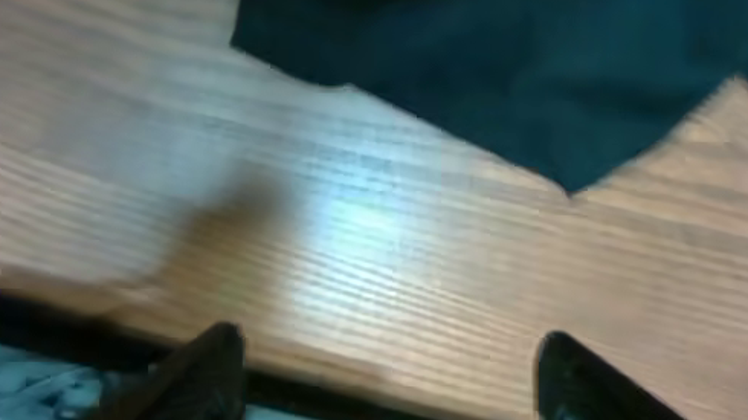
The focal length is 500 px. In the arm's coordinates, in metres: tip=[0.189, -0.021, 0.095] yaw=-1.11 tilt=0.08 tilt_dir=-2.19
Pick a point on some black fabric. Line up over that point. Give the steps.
Black fabric: pixel (547, 20)
Spot straight below the gripper: (383, 122)
Offset right in the picture ≈ 0.056 m
Offset up in the picture ≈ 0.038 m
Picture right, in the arm's axes = (cos(yaw), sin(yaw)) = (cos(-1.11), sin(-1.11)) = (0.445, -0.896)
Picture up, in the arm's axes = (-sin(yaw), cos(yaw)) = (0.896, 0.445)
Move = offset right * picture right + offset up * picture up = 0.056 * (0.445, -0.896) + 0.038 * (0.896, 0.445) = (0.059, -0.033) m
Target = tip + move = (0.189, -0.021) + (0.059, -0.033) = (0.248, -0.054) m
Distance to move = sqrt(0.059^2 + (-0.033)^2) = 0.068 m
Already lined up (within 0.02 m)? 0.068 >= 0.02, so no
